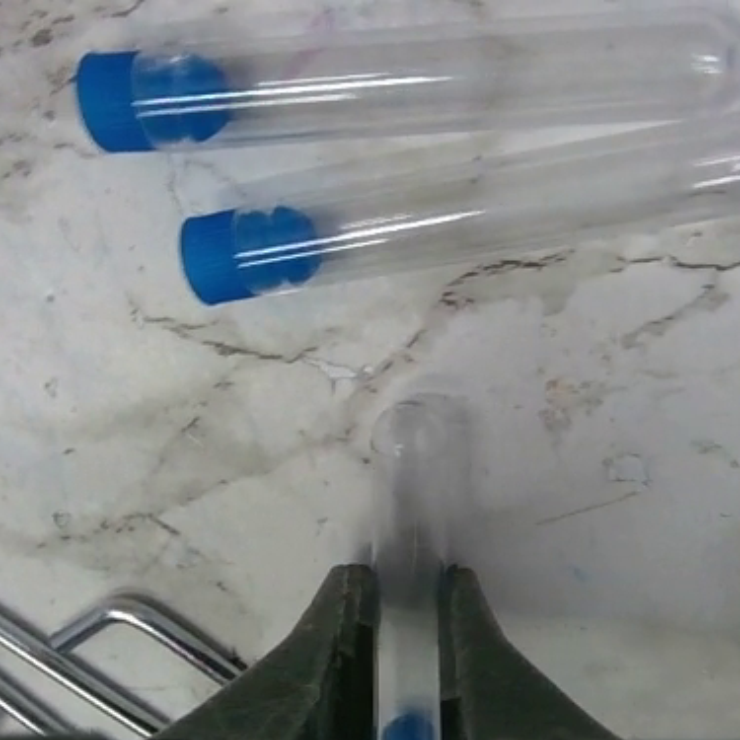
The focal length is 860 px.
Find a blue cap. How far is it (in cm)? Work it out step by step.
Location: (178, 79)
Edges: (152, 64), (152, 148)
Apparent size = 148 - 64 = 84 px
Physical size ~ 1.0 cm
Distance from the camera = focal length * physical size / apparent size = 860 * 1.0 / 84 = 10.2 cm
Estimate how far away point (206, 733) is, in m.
0.079
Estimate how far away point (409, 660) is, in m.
0.160
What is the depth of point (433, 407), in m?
0.136
